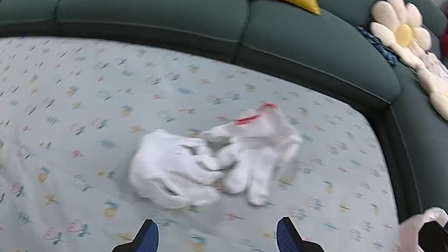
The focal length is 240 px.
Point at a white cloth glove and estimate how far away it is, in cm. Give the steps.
Pixel: (173, 171)
Endpoints: (131, 161), (215, 180)
Size in the image = √((215 − 131)² + (180 − 161)²) = 86 px
Real size ≈ 8.6 cm
Distance = focal length × real size ÷ size in the image = 240 × 8.6 ÷ 86 = 24.0 cm
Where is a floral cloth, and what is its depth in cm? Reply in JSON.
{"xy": [25, 140], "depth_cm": 22.9}
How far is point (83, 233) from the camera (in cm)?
19.9
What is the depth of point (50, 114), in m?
0.26
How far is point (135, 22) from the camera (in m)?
0.63
